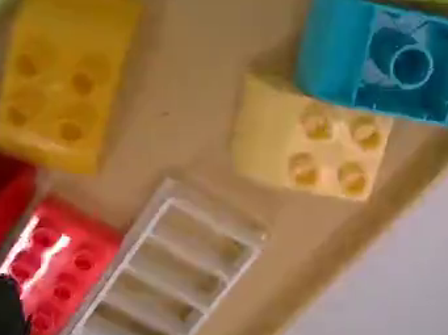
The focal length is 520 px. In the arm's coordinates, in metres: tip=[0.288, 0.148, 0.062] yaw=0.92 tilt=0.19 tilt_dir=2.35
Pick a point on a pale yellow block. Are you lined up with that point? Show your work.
Pale yellow block: pixel (317, 139)
Spot straight below the gripper: (268, 162)
Gap right in the image ~ 0.015 m
Gap up in the image ~ 0.008 m
Image right, in the arm's axes = (cos(yaw), sin(yaw)) = (cos(0.92), sin(0.92)) = (0.606, 0.796)
Image up, in the arm's axes = (-sin(yaw), cos(yaw)) = (-0.796, 0.606)
Move = gap right * image right + gap up * image up = 0.015 * (0.606, 0.796) + 0.008 * (-0.796, 0.606) = (0.003, 0.017) m
New position = tip + move = (0.288, 0.148) + (0.003, 0.017) = (0.291, 0.165) m
Length of the move = sqrt(0.003**2 + 0.017**2) = 0.017 m
Lined up (within 0.02 m)? 0.017 < 0.02, so yes
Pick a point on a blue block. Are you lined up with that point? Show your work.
Blue block: pixel (398, 57)
Spot straight below the gripper: (268, 162)
Gap right in the image ~ 0.040 m
Gap up in the image ~ 0.034 m
Image right, in the arm's axes = (cos(yaw), sin(yaw)) = (cos(0.92), sin(0.92)) = (0.606, 0.796)
Image up, in the arm's axes = (-sin(yaw), cos(yaw)) = (-0.796, 0.606)
Move = gap right * image right + gap up * image up = 0.040 * (0.606, 0.796) + 0.034 * (-0.796, 0.606) = (-0.003, 0.052) m
New position = tip + move = (0.288, 0.148) + (-0.003, 0.052) = (0.285, 0.200) m
Length of the move = sqrt((-0.003)**2 + 0.052**2) = 0.052 m
Lined up (within 0.02 m)? 0.052 >= 0.02, so no
